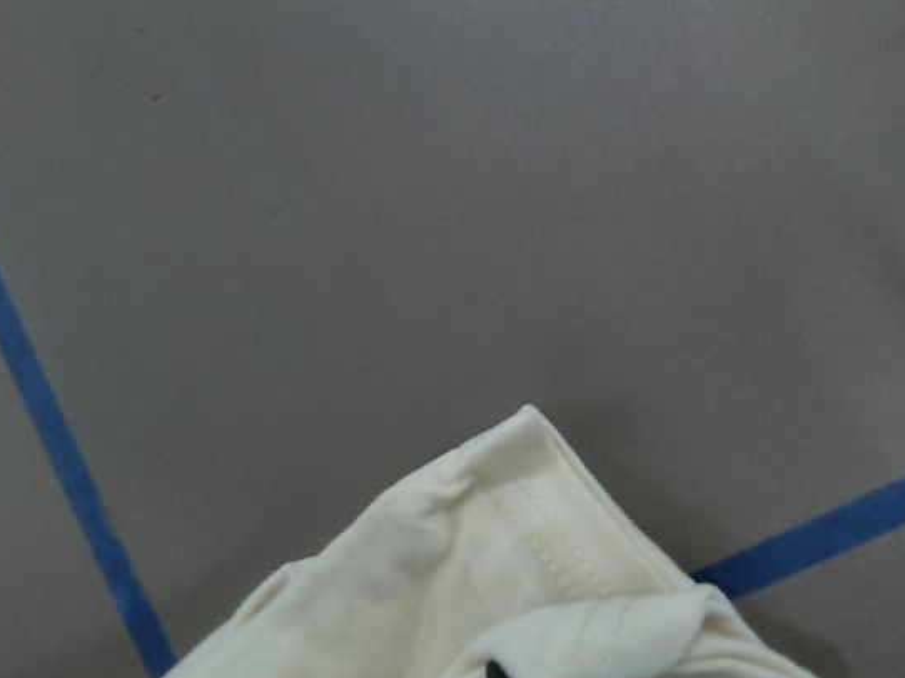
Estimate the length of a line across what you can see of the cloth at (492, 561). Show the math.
Actual span ≈ 5.0 cm
Edge pixels: (492, 430), (492, 662)
Span in pixels = 662 − 430 = 232 px
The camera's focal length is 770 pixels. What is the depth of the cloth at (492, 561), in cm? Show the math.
Distance from the camera = focal length × actual span ÷ span in pixels = 770 × 5.0 ÷ 232 = 16.6 cm
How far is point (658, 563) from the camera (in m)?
0.176
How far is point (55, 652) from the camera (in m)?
0.224
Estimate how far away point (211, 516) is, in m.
0.216
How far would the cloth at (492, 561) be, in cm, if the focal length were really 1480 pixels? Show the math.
Distance from the camera = focal length × actual span ÷ span in pixels = 1480 × 5.0 ÷ 232 = 31.9 cm
